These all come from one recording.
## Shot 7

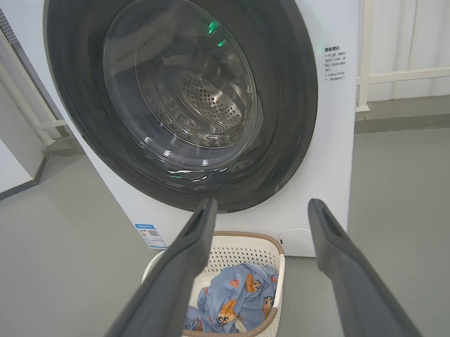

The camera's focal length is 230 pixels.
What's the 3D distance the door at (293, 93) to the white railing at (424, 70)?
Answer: The white railing at (424, 70) lies at a distance from the door at (293, 93) of about 99.9cm.
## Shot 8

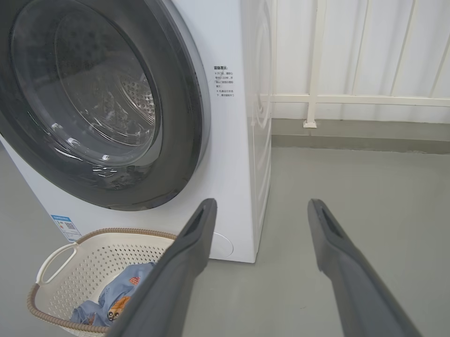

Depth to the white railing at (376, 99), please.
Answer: The estimated depth of the white railing at (376, 99) from the camera is 98.2cm.
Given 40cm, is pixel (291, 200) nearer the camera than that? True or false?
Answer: false
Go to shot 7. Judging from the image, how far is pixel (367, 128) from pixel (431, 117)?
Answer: The actual distance between pixel (367, 128) and pixel (431, 117) is close to 25.3cm.
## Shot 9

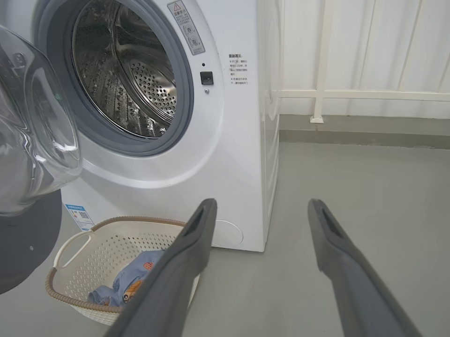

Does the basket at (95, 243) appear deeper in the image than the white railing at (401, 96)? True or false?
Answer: false
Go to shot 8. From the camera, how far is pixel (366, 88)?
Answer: The distance between the lens and pixel (366, 88) is 100.8cm.
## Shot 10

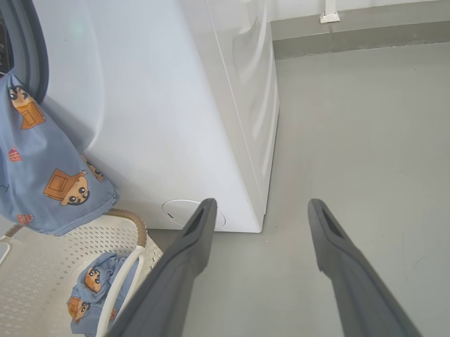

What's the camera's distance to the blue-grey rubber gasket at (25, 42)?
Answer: From where the picture was taken, the blue-grey rubber gasket at (25, 42) is about 22.1cm away.
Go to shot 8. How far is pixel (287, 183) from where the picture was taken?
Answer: Pixel (287, 183) appears at a camera distance of 87.6cm.
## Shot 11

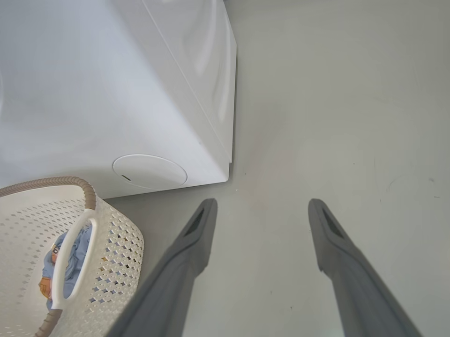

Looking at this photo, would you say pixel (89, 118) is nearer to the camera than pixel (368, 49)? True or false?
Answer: true
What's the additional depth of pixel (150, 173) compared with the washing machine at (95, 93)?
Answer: Taking the washing machine at (95, 93) as the reference, pixel (150, 173) is farther away by 13.2cm.
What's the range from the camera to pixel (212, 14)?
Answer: From the lens, pixel (212, 14) is about 40.5cm away.
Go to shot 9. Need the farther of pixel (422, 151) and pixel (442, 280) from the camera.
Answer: Of pixel (422, 151) and pixel (442, 280), the more remote from the camera is pixel (422, 151).
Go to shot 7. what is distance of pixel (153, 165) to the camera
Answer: Along the camera's viewing axis, pixel (153, 165) is 50.7cm out.
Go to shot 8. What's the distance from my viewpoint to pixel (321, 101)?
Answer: In camera coordinates, pixel (321, 101) has a depth of 105.1cm.
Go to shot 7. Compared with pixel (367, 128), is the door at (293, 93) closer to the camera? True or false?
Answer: true
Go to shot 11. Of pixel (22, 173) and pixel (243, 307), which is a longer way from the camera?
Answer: In terms of distance to the camera, between pixel (22, 173) and pixel (243, 307) the larger belongs to pixel (22, 173).
